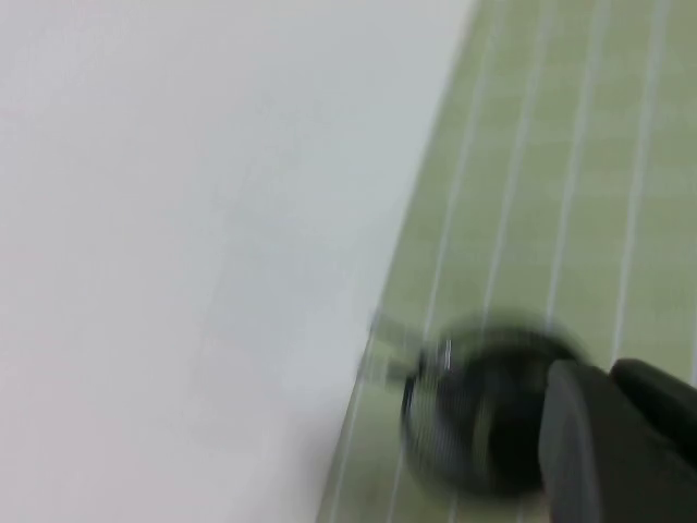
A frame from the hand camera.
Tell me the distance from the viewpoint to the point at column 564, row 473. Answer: 9.9 cm
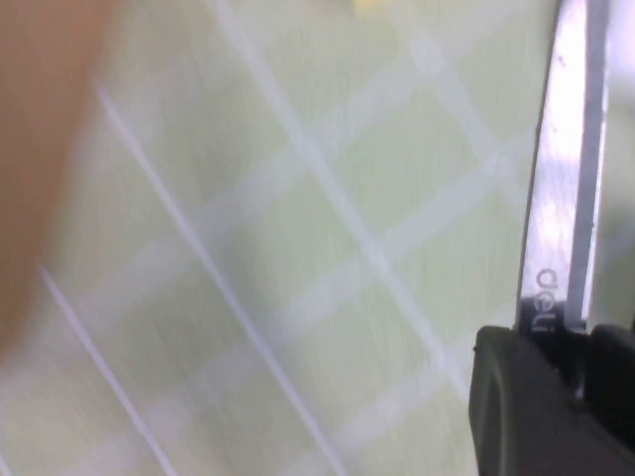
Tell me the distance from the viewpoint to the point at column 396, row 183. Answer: 20.8 cm
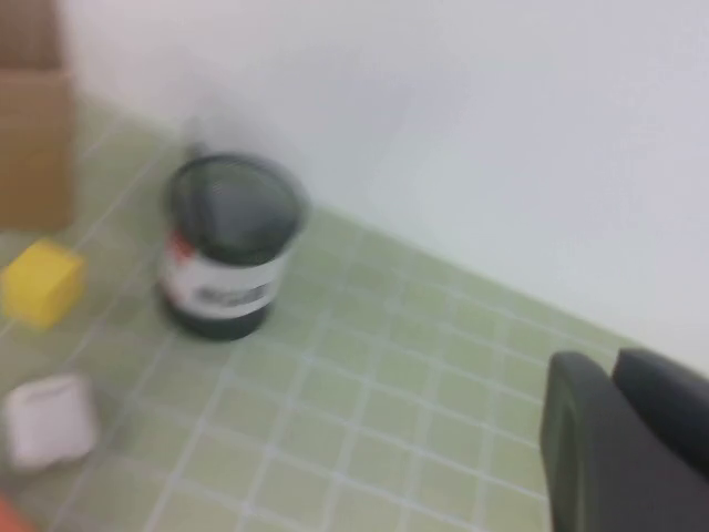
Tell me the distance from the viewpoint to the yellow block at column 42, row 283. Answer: 52.1 cm
